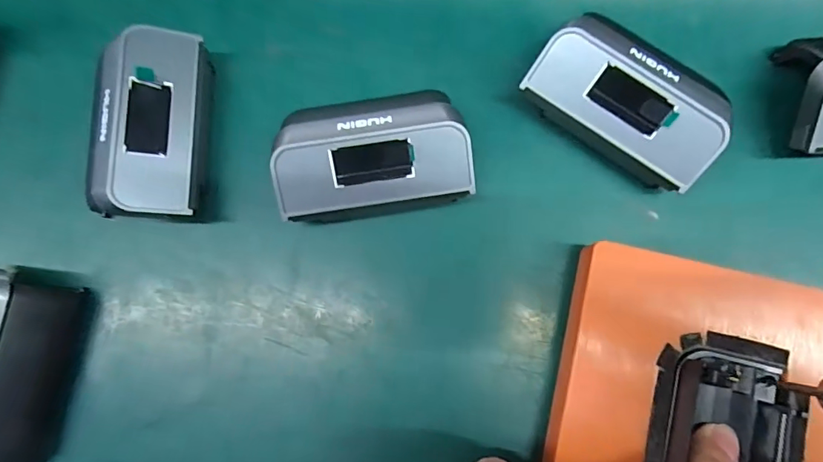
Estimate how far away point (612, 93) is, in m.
0.166
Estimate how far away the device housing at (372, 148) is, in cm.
18.1
